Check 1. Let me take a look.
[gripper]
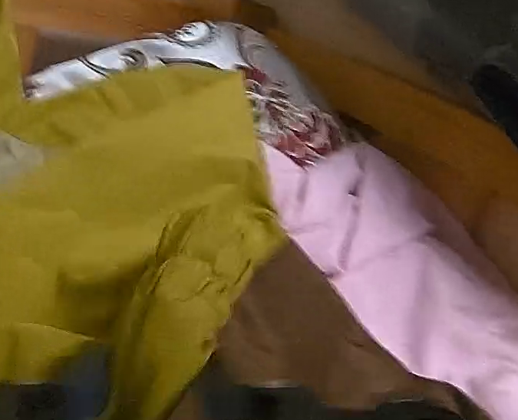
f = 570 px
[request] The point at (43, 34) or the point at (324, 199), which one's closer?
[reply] The point at (324, 199) is nearer.
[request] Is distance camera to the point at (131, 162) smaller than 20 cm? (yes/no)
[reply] No.
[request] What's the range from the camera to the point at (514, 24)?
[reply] It's about 36.2 cm away.
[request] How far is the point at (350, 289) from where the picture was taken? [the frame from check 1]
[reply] 37.6 cm, roughly.
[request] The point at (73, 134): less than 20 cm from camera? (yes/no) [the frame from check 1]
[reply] No.
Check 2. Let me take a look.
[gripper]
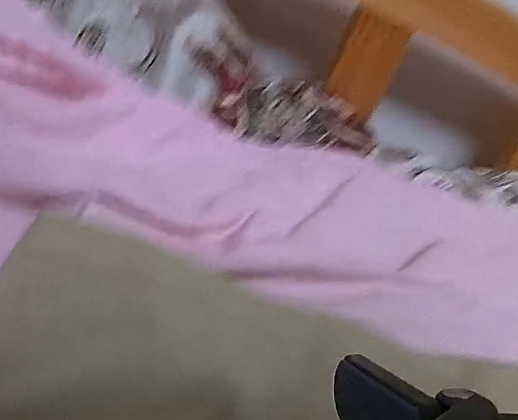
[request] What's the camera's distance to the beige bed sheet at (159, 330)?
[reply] The camera is 19.2 cm from the beige bed sheet at (159, 330).
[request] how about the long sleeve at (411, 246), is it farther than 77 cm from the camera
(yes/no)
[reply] No.
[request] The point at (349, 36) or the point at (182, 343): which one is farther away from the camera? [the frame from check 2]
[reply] The point at (349, 36) is the more distant one.
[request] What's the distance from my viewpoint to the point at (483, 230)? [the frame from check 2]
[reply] It's 38.1 cm away.
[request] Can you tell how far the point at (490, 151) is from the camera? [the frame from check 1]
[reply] Somewhere near 46.6 cm.
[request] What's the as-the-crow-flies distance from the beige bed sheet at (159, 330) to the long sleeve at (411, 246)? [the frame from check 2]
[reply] roughly 18.8 cm
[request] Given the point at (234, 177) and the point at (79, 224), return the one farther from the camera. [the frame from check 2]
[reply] The point at (234, 177) is the more distant one.
